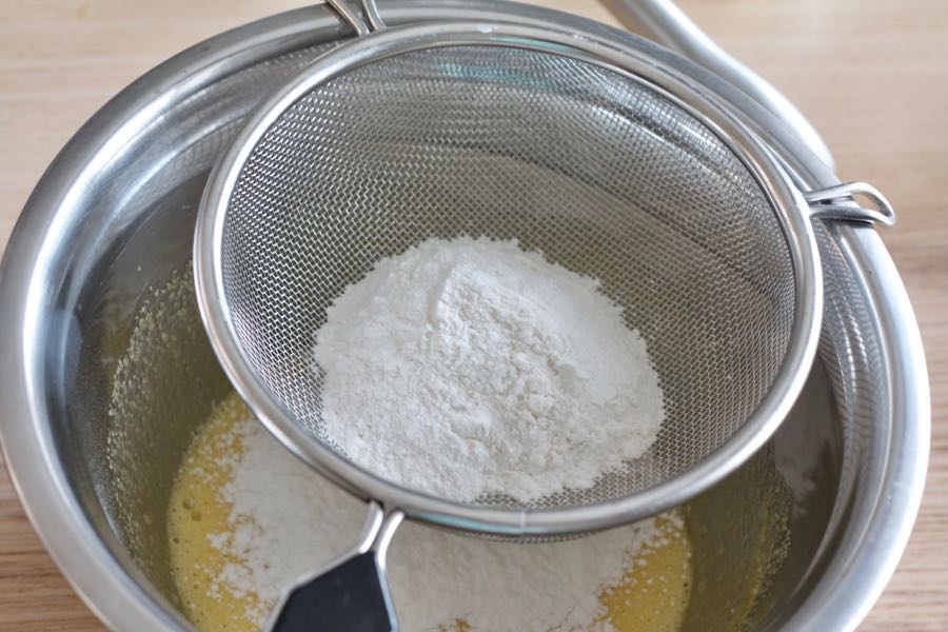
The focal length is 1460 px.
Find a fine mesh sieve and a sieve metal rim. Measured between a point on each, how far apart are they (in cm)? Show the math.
Fine mesh sieve: pixel (531, 193), depth: about 52.7 cm
Sieve metal rim: pixel (476, 514), depth: about 40.2 cm
Gap across the image: about 10.1 cm
Depth gap = 52.7 - 40.2 = 12.5 cm
Distance = sqrt(gap across the image^2 + depth gap^2) = sqrt(10.1^2 + 12.5^2) = 16.1 cm
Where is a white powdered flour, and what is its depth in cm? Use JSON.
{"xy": [486, 374], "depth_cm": 46.4}
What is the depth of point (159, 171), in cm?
46.8
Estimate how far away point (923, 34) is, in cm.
61.6
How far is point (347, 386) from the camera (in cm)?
47.0
